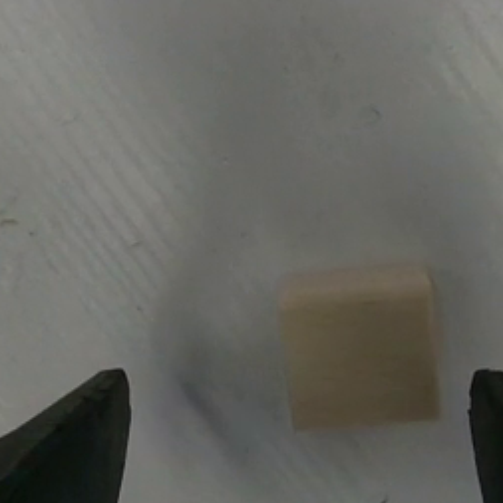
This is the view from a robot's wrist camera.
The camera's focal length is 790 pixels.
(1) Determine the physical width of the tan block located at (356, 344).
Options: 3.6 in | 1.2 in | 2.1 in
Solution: 1.2 in
